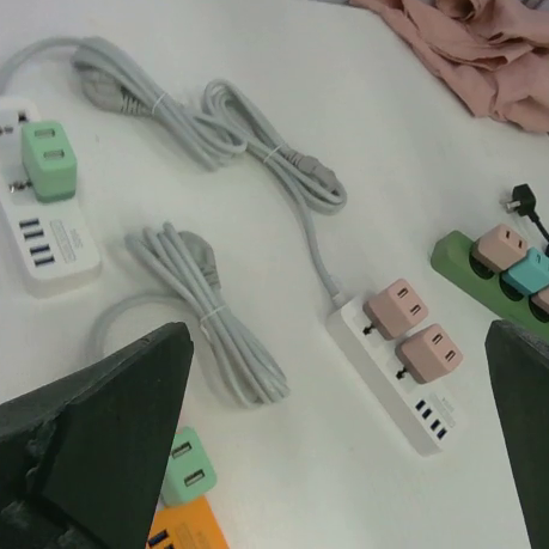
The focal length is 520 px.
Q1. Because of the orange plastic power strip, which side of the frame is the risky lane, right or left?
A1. left

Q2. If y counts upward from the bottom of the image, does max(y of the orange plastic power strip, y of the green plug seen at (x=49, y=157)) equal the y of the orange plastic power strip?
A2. no

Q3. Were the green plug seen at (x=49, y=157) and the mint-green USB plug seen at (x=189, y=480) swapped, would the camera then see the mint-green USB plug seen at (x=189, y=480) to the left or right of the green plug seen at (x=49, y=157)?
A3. left

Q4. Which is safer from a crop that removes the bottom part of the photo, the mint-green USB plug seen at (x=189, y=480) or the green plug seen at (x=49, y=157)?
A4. the green plug

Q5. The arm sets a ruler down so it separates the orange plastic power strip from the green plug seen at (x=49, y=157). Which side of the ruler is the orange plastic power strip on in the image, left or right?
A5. right

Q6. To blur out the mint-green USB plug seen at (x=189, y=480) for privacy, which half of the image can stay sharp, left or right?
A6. right

